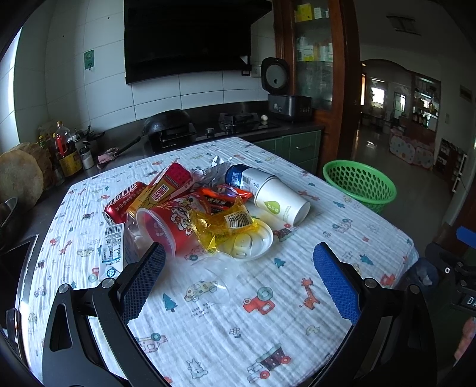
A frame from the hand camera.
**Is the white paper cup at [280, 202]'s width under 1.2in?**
no

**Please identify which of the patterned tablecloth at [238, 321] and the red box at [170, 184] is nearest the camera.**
the patterned tablecloth

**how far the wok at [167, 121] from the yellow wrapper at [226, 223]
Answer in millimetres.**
~838mm

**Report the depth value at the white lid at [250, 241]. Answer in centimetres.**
~28.8cm

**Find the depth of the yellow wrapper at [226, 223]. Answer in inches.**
~9.7in

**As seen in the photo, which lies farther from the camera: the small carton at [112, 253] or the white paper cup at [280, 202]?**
the white paper cup

